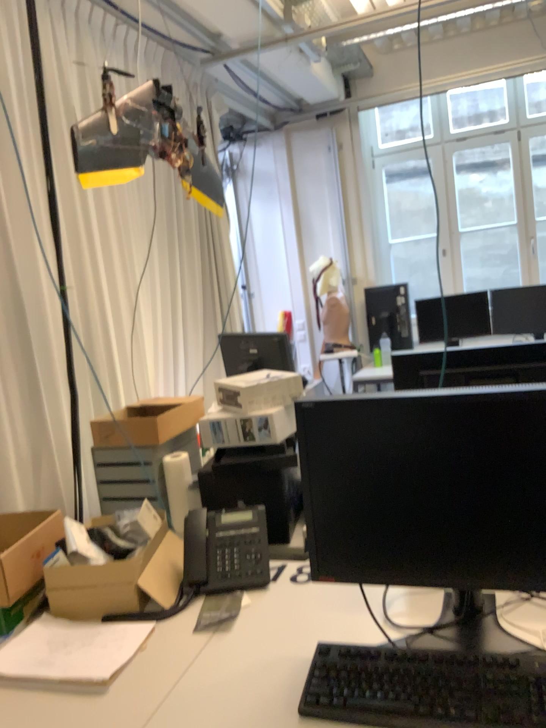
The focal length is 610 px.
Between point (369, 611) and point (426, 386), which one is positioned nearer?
point (369, 611)

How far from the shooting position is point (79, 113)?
2.43m

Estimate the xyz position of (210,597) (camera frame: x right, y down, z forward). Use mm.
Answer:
(-155, 572, 1490)

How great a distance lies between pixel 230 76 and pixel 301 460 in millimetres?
3647

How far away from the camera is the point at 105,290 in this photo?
2.78 metres

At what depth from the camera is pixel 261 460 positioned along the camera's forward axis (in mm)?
1899

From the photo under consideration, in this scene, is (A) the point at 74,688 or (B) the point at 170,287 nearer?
(A) the point at 74,688

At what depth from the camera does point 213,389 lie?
200 centimetres

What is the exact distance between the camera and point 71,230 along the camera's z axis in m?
2.72

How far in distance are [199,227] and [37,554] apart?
103 inches

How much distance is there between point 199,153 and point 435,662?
182cm

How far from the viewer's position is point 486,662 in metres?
1.07

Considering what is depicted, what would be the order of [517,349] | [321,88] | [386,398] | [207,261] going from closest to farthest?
1. [386,398]
2. [517,349]
3. [207,261]
4. [321,88]

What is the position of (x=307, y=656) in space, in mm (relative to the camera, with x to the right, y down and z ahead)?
(65, 582, 1209)

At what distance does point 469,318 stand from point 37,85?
141 inches

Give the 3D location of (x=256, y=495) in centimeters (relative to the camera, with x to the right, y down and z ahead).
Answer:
(-6, 41, 190)

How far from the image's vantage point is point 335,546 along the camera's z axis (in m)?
1.19

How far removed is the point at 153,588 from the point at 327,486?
0.59 m

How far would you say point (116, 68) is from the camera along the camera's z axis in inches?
107

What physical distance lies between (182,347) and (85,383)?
1.06m

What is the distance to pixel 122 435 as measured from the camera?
6.84 ft

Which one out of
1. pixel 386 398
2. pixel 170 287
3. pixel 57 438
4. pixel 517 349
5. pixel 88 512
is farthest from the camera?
pixel 170 287
